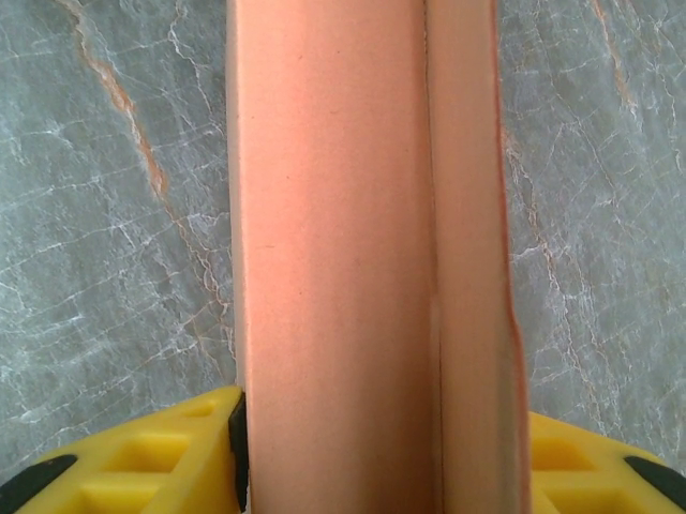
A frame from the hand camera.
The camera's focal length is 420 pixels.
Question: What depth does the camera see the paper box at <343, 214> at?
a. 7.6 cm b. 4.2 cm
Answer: a

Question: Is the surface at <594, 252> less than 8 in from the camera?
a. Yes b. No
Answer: b

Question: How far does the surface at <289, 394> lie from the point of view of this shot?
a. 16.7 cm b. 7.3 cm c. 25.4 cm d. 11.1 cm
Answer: b

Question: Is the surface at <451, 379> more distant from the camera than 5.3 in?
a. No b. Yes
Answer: a

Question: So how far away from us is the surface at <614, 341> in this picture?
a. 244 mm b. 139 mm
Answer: a

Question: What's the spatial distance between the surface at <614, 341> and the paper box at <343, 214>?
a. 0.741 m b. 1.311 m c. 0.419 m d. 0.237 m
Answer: d

